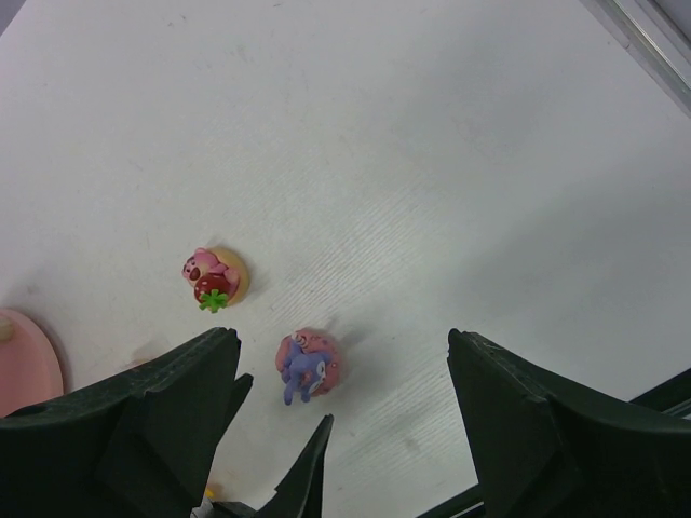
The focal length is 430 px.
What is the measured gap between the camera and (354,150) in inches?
15.03

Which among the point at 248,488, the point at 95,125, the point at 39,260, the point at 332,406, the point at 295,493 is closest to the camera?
the point at 295,493

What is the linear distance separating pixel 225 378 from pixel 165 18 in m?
0.439

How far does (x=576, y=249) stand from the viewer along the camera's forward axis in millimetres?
333

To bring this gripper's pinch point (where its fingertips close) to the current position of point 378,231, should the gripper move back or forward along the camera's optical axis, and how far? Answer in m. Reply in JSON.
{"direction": "forward", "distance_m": 0.231}

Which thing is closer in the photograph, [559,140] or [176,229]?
[559,140]

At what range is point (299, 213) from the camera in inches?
15.82

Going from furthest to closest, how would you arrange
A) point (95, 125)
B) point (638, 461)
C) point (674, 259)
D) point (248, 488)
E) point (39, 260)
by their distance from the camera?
point (39, 260) > point (95, 125) > point (248, 488) > point (674, 259) > point (638, 461)

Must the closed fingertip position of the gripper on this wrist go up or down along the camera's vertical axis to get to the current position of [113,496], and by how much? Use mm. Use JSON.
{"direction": "down", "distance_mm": 20}

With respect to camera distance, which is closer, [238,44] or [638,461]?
[638,461]

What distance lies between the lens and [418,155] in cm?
36.5

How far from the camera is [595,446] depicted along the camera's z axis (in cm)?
6.1

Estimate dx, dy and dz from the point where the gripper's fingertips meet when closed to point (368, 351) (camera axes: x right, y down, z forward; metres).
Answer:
(0.026, 0.067, 0.240)

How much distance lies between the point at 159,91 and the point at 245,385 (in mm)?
316

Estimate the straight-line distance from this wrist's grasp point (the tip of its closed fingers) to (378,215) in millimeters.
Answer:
239

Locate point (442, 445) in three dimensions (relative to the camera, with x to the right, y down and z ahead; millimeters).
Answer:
(88, 166, 375)

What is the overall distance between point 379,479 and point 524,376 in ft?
1.156

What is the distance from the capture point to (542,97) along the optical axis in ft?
1.094

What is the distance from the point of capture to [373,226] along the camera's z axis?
381 millimetres

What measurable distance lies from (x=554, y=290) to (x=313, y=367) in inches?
8.11

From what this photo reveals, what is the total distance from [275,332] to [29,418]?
360 millimetres

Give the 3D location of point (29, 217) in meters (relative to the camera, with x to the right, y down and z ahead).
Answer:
(-0.378, -0.048, 0.507)

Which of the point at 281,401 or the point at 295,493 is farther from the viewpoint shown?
the point at 281,401

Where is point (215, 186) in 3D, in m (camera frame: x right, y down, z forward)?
(-0.129, -0.072, 0.428)

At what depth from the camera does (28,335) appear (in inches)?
18.90

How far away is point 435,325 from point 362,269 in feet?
0.267

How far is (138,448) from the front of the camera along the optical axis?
0.076 m
